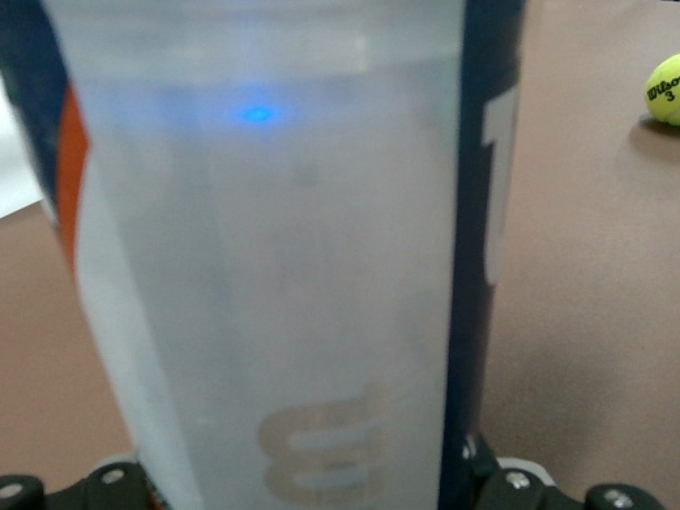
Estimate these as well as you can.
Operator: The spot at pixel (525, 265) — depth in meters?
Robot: Approximately 0.335 m
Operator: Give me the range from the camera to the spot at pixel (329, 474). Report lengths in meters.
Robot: Approximately 0.079 m
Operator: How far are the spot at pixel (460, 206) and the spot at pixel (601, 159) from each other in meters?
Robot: Approximately 0.443 m
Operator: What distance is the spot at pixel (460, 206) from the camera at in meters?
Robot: Approximately 0.069 m
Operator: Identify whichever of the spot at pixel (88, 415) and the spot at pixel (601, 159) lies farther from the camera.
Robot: The spot at pixel (601, 159)
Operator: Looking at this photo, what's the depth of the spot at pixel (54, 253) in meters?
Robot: Approximately 0.377 m
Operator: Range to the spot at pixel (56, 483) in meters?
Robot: Approximately 0.234 m
